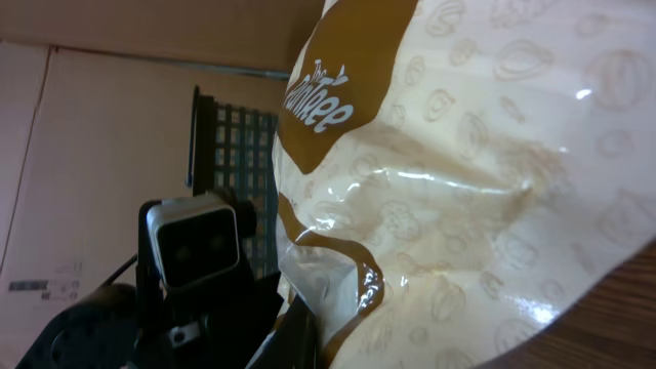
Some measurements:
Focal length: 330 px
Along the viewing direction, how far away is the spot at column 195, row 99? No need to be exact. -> 51 cm
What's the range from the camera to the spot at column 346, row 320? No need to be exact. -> 7 cm
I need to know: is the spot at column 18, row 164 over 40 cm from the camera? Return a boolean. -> True
